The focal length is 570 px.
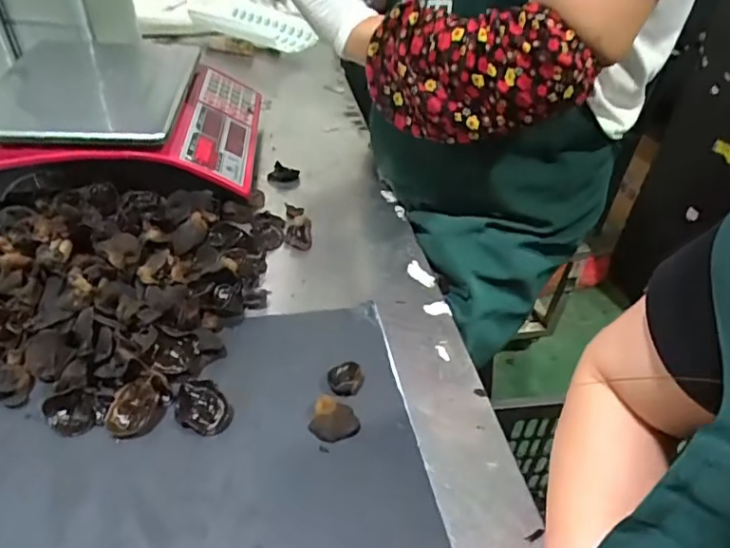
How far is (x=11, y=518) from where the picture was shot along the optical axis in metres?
0.42

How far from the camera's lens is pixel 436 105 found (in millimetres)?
640

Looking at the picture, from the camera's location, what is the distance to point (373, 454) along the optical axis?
1.541ft

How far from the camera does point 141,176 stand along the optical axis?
74.1cm

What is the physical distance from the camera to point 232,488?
17.33 inches

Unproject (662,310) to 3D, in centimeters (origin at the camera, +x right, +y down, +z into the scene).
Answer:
(17.5, 2.1, 33.0)

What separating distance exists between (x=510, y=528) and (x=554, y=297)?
4.777 feet

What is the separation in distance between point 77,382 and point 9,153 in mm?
379

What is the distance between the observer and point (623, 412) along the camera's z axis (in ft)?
1.15

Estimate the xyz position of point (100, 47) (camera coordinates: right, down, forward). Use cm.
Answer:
(-48.1, -41.2, 104.3)

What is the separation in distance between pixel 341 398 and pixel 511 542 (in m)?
0.18

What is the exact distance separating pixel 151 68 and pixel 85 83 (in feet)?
0.54

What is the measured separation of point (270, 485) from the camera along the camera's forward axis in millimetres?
444

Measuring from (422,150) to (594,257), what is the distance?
2.15 meters

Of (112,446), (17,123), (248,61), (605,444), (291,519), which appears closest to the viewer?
(605,444)

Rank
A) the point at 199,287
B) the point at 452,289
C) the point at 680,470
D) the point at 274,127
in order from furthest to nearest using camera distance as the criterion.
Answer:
the point at 274,127 > the point at 452,289 > the point at 199,287 > the point at 680,470

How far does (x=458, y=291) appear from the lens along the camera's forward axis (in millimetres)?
683

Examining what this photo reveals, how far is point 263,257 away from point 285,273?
31 millimetres

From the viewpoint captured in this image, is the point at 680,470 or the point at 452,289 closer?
the point at 680,470

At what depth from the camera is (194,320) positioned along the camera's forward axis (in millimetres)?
550

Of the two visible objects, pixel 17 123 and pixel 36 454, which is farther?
pixel 17 123

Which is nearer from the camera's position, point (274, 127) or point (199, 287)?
point (199, 287)

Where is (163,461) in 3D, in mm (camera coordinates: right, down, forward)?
(-160, 149, 451)
